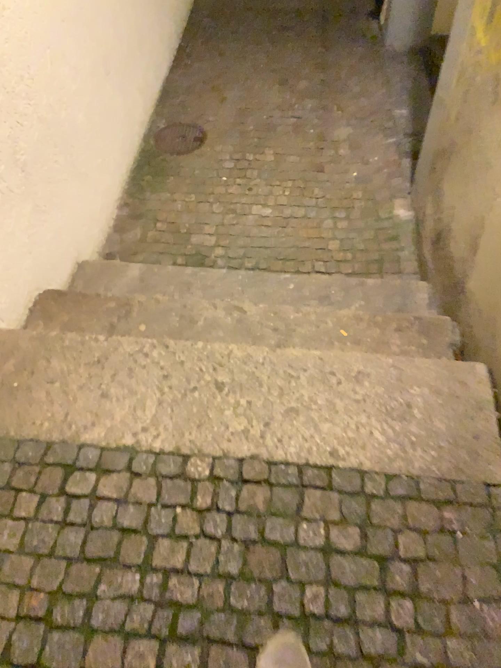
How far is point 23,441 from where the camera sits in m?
1.37

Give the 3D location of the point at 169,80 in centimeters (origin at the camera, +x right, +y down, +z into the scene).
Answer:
(-51, -158, 357)

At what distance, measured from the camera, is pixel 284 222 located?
105 inches

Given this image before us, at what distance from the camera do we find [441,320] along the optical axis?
71.6 inches

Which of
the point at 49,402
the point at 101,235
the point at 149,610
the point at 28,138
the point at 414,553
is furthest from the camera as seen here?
the point at 101,235

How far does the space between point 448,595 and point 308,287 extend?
132 cm

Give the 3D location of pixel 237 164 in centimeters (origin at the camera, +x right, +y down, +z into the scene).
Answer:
(-6, -88, 299)

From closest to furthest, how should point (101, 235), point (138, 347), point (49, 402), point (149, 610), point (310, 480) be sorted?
point (149, 610), point (310, 480), point (49, 402), point (138, 347), point (101, 235)

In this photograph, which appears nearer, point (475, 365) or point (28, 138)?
point (475, 365)

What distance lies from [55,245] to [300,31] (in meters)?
2.84

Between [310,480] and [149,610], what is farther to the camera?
[310,480]

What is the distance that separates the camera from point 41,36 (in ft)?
6.08

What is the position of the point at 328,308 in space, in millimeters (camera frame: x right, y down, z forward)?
(289, -70, 2021)

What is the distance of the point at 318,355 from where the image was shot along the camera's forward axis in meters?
1.56

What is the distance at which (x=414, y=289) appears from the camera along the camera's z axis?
2.22 m

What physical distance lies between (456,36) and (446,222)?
609mm

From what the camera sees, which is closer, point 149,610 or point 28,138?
point 149,610

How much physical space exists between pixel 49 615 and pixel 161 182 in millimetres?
2248

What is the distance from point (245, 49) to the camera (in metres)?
3.83

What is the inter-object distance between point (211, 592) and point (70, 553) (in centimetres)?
31

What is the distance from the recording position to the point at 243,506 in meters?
1.24

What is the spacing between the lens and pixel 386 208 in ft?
8.92

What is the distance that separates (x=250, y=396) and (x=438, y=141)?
1.30 meters
